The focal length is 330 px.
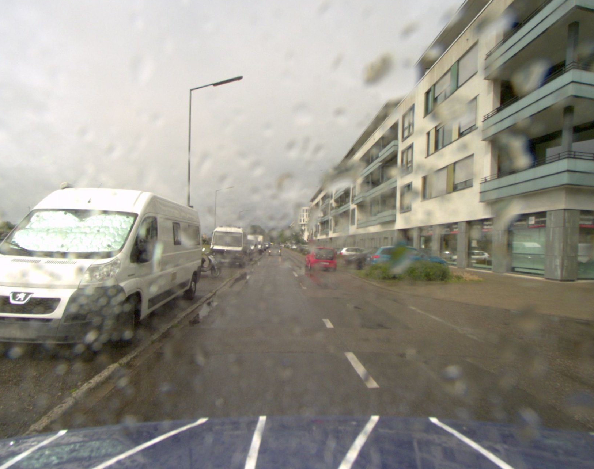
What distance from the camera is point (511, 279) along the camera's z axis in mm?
16904

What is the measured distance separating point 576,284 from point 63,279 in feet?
62.4

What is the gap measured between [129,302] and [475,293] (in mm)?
12061

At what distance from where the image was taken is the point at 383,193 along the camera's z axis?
4099cm

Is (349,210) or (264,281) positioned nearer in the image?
(264,281)

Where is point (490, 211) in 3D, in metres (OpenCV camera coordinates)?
(10.89, -1.25, 20.40)

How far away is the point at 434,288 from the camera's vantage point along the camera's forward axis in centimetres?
1393

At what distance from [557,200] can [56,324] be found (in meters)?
18.8

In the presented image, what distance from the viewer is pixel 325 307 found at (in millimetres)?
8586

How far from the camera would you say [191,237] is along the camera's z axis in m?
8.16

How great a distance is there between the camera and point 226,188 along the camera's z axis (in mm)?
42666

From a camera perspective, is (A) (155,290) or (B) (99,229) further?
(A) (155,290)

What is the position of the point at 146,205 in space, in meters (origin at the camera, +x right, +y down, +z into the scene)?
(-2.57, -0.49, 5.44)

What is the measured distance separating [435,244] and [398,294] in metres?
16.4

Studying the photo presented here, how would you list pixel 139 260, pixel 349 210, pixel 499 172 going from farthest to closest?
pixel 349 210, pixel 499 172, pixel 139 260

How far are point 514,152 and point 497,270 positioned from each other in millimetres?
7148

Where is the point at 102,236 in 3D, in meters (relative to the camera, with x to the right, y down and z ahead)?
(-2.94, 0.04, 4.71)

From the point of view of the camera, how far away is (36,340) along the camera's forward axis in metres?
3.46

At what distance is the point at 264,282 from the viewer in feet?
46.1

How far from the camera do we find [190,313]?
24.5ft

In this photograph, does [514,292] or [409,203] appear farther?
[409,203]

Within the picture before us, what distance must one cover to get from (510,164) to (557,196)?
9841 millimetres

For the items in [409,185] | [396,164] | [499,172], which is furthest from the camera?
[396,164]
